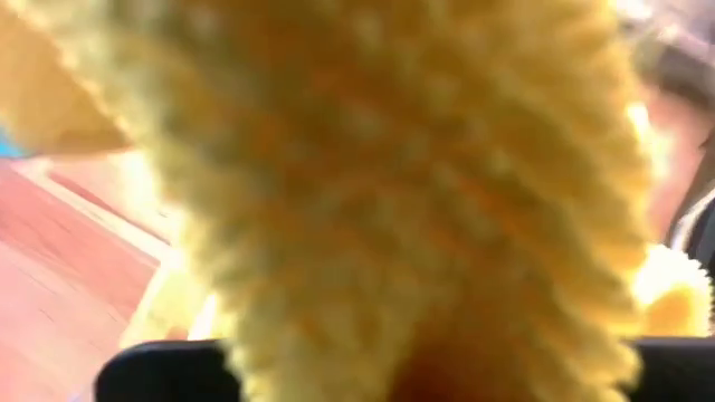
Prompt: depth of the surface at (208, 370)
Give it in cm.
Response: 3.4 cm

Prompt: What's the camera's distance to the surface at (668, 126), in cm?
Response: 23.0 cm

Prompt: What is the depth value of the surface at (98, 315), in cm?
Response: 20.5 cm

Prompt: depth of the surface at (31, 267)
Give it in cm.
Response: 20.8 cm

